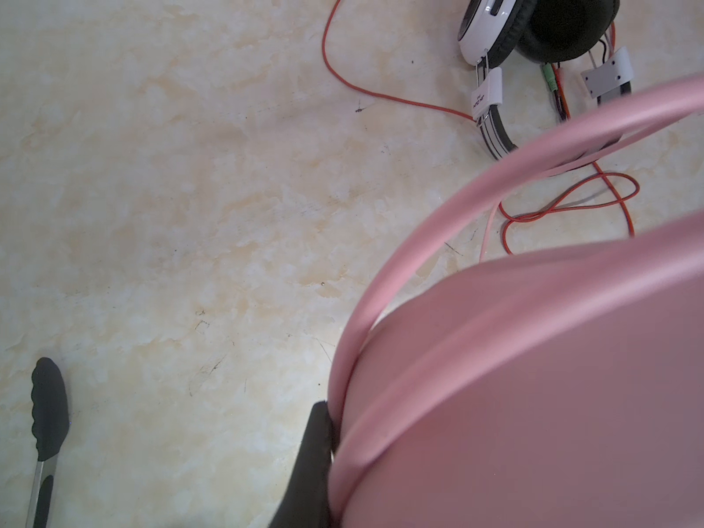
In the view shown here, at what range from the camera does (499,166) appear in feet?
0.185

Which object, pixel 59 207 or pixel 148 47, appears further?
pixel 148 47

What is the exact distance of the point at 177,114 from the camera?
35.0 centimetres

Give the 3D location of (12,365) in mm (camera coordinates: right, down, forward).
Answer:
(-377, 105, 310)

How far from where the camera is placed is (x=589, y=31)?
0.320 meters

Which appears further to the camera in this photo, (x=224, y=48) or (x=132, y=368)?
(x=224, y=48)

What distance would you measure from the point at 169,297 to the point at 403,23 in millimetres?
435

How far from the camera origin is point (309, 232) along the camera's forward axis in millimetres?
346

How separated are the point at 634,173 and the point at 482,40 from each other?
24.6 centimetres

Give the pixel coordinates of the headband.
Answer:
(572, 388)

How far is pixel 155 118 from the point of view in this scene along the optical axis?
13.68 inches

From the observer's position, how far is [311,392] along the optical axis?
33.0 cm

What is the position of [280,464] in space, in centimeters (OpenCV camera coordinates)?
(-7.8, 20.0, 32.1)

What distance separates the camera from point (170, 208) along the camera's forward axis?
13.32 inches

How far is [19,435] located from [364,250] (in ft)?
1.375

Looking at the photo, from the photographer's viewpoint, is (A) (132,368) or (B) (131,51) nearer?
(A) (132,368)

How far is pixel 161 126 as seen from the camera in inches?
13.67

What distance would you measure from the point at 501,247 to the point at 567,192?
4.12 inches
